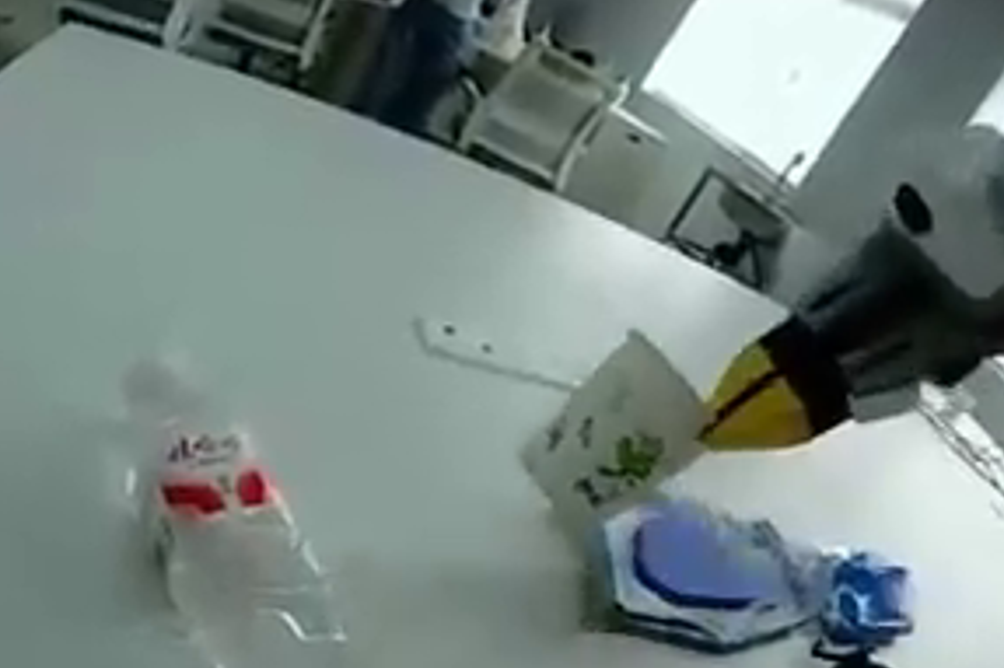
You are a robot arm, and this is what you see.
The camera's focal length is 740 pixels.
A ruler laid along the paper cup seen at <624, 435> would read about 3.3 inches.
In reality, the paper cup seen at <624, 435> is 2.2 inches wide.
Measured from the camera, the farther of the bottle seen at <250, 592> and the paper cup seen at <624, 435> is the paper cup.
